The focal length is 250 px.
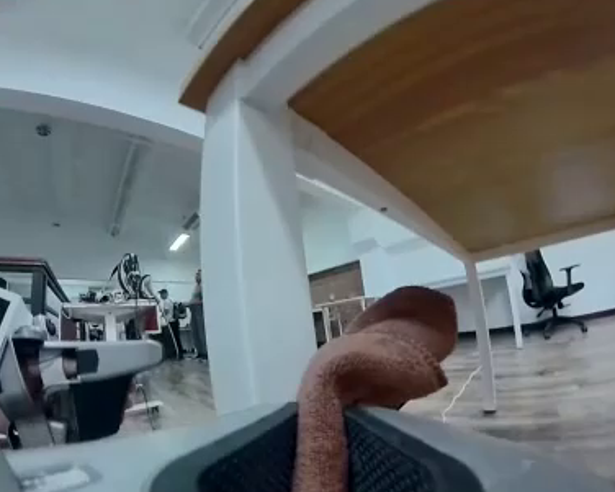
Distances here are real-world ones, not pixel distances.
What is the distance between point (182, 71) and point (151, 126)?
0.781 m

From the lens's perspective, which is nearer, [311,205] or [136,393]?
[136,393]

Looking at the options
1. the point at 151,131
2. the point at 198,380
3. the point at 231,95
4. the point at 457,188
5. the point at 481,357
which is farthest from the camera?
the point at 198,380

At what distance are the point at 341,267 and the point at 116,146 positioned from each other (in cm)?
414.2

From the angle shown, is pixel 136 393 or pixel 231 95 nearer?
pixel 231 95

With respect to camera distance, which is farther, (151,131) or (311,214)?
(311,214)

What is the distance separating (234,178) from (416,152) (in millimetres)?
262

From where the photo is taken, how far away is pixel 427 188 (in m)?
0.405

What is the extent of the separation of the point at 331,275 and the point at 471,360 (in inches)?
113.91

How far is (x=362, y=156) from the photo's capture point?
1.029ft

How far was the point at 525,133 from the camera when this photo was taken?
0.242 meters

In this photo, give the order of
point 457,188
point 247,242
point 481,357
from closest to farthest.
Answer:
point 247,242, point 457,188, point 481,357

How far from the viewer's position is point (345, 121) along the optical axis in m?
0.255

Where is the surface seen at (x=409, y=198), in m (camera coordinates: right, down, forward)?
(0.192, -0.093, 0.445)

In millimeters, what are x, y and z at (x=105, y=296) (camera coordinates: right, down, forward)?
(-1344, 290, 1373)

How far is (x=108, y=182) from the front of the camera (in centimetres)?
403.4

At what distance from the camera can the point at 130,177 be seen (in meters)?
3.940

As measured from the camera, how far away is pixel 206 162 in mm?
174

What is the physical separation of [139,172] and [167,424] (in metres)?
4.191

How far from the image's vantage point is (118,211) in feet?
15.903

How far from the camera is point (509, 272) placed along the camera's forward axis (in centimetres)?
176.0

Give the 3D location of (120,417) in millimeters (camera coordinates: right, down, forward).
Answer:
(-190, 160, 176)

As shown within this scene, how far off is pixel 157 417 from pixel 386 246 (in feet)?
11.023
